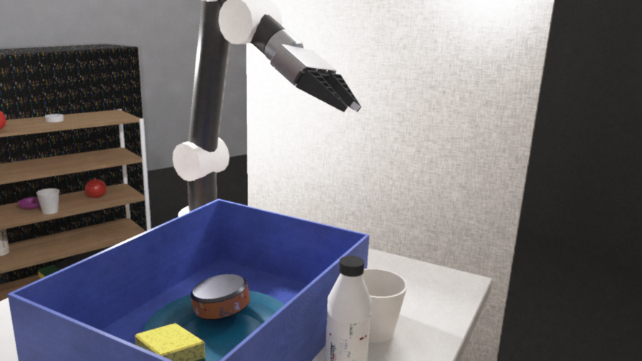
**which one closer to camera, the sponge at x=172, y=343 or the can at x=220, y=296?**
The sponge sits closer.

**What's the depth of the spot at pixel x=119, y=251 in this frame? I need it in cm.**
Estimated at 78.1 centimetres.

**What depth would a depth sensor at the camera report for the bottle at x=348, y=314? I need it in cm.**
Roughly 63.4 centimetres.

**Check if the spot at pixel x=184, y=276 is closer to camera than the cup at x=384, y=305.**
No

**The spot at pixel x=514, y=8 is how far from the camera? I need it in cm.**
I'd say 102.4 centimetres.

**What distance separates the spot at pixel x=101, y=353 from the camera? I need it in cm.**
It's 58.0 centimetres away.

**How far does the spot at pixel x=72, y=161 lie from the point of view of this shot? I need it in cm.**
Roughly 212.4 centimetres.

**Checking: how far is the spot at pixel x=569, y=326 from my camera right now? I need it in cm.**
Maybe 235.0 centimetres.

